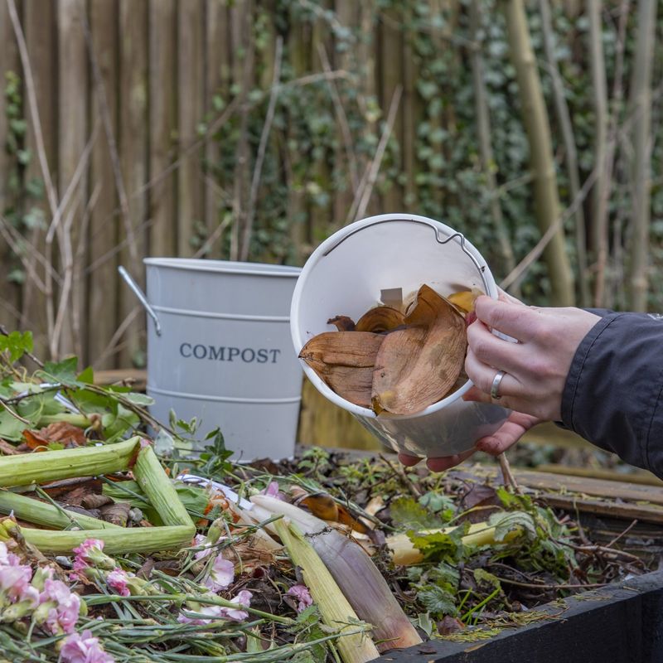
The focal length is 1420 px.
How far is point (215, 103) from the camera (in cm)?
297.3
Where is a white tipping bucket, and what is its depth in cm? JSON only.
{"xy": [361, 288], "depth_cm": 139.8}
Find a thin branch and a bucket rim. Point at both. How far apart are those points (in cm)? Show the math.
Thin branch: at (261, 150), depth ≈ 301.8 cm
Bucket rim: at (321, 254), depth ≈ 136.3 cm
Offset across the image ≈ 34.0 cm
Depth offset = 301.8 - 136.3 = 165.5 cm
Straight-line distance = sqrt(offset across the image^2 + depth offset^2) = sqrt(34.0^2 + 165.5^2) = 169.0 cm
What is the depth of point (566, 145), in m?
3.619
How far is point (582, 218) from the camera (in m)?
3.660
